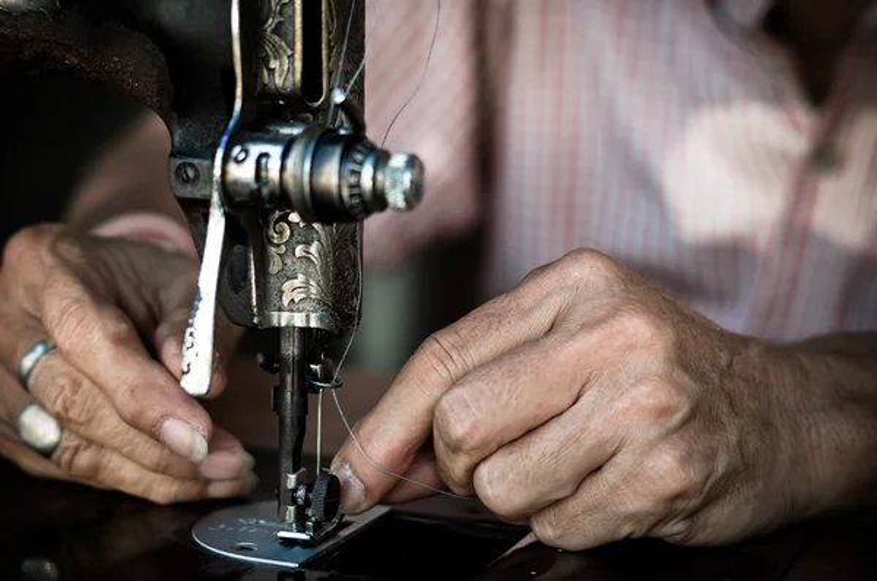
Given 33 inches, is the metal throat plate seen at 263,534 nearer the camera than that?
yes

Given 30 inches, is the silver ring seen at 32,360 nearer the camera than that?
yes

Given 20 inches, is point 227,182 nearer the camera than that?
yes

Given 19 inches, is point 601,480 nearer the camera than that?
yes

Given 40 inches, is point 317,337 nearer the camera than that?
yes

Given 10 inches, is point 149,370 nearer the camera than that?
no

